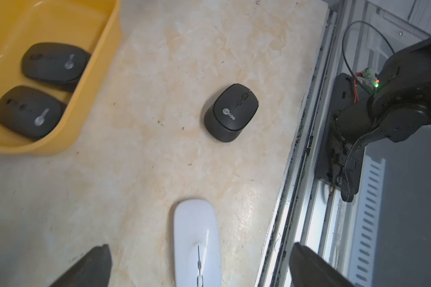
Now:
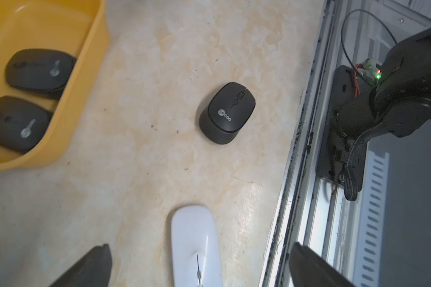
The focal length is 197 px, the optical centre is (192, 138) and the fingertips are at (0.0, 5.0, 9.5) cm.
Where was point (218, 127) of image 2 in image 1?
[222, 125]
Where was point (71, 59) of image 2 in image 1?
[85, 53]
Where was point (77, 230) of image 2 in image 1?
[83, 217]
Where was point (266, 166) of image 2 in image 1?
[267, 165]
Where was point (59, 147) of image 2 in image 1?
[69, 136]
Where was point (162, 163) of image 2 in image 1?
[167, 157]
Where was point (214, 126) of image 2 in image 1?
[218, 124]
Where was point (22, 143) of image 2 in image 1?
[35, 130]
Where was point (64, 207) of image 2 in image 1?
[71, 195]
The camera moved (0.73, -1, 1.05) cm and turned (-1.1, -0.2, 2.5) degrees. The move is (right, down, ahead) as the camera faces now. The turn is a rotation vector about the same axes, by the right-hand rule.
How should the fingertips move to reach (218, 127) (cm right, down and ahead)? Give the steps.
Match in image 1: (222, 125)
Lens distortion: small
Without the rotation = (222, 125) rotated by (1.1, 0.2, -2.5) degrees = (222, 120)
Shift in y = 120 - 127 = -7 px, too small to triangulate
Depth by eye: about 26.1 cm
Right of the camera = (x - centre x) * depth / focal length = (218 - 192) * 26.1 / 197 = 3.4 cm
Down from the camera = (y - centre y) * depth / focal length = (127 - 138) * 26.1 / 197 = -1.5 cm
From the fingertips = (right, down, depth) - fingertips = (3.4, -1.5, 26.1) - (0.0, 5.0, 9.5) = (3.4, -6.5, 16.6) cm
Between the fingers? no
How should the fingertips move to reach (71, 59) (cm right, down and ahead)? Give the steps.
Match in image 1: (85, 53)
Lens distortion: small
Without the rotation = (85, 53) rotated by (1.1, 0.2, -2.5) degrees = (81, 53)
Shift in x = 81 - 71 = 10 px
Pixels from centre = 81 - 192 = -111 px
Depth = (focal length * move right - pixels from centre * move ahead) / shift = (197 * 0.73 - (-111) * 1.05) / 10 = (143.81 - (-116.55)) / 10 = 260.36 / 10 = 26.0 cm
Right of the camera: about -16.0 cm
Down from the camera: about -9.9 cm
From the fingertips = (right, down, depth) - fingertips = (-16.0, -9.9, 26.0) - (0.0, 5.0, 9.5) = (-16.0, -14.9, 16.5) cm
Between the fingers? no
